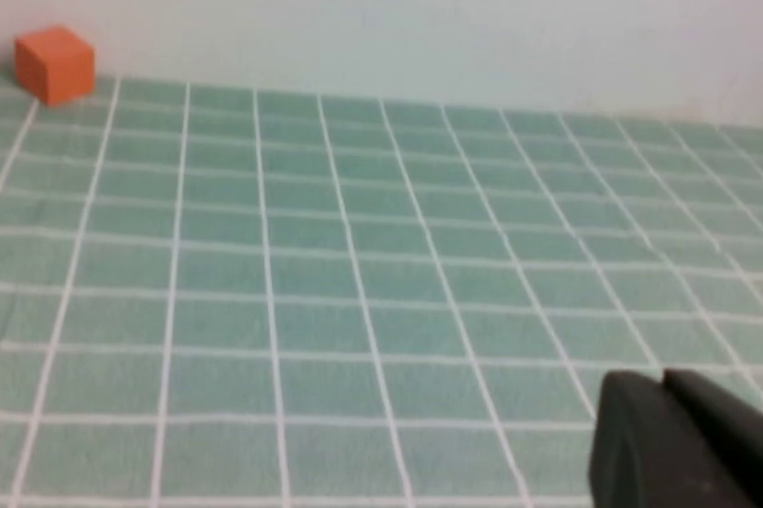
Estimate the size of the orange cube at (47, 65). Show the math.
Physical span ≈ 4.9 cm
Endpoints: (16, 65), (94, 65)
Span in the image = 94 - 16 = 78 px
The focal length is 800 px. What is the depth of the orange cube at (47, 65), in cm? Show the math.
Depth = focal length · physical span / span in the image = 800 · 4.9 / 78 = 50.3 cm
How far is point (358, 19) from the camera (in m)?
0.576
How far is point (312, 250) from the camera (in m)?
0.437
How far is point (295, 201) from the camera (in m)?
0.475
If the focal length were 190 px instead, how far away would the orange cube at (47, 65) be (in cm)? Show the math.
Depth = focal length · physical span / span in the image = 190 · 4.9 / 78 = 11.9 cm
